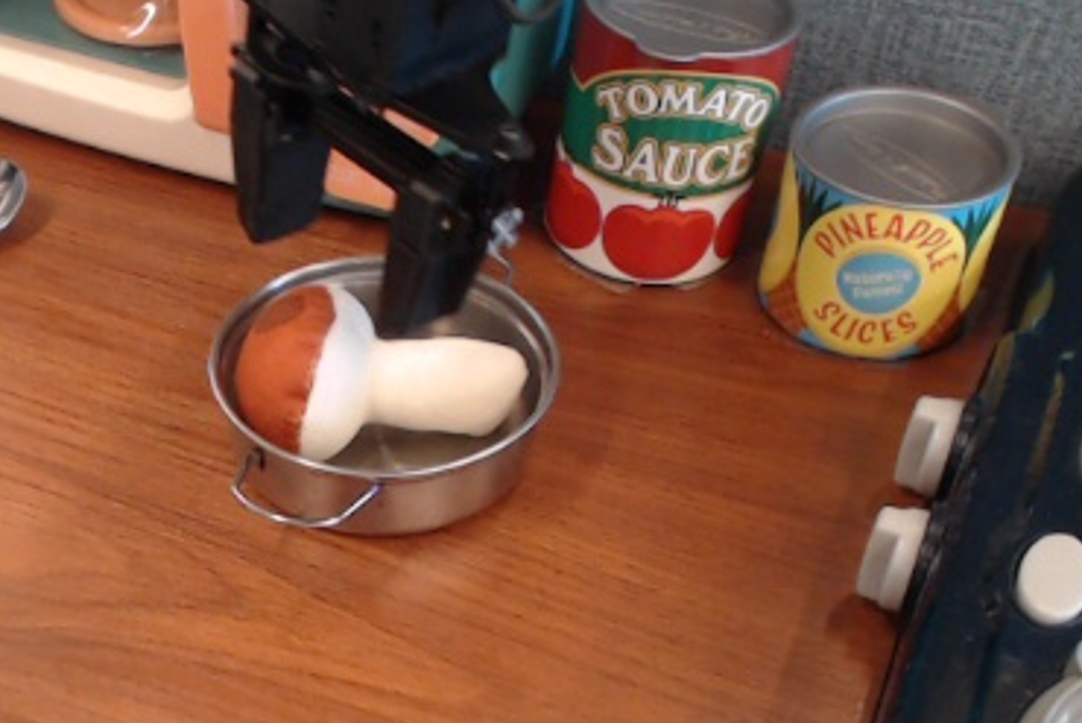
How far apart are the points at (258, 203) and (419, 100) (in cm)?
7.1
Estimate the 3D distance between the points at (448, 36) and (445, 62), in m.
0.007
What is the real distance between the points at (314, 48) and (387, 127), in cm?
2.8
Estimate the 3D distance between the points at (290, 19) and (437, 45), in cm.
4.5
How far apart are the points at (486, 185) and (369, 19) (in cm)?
5.0
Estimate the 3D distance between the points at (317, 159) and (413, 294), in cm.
6.6
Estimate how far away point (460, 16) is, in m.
0.445
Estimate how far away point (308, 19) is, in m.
0.468
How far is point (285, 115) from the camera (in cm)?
48.5
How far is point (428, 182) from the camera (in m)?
0.445
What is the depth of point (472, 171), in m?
0.444
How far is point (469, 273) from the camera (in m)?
0.479
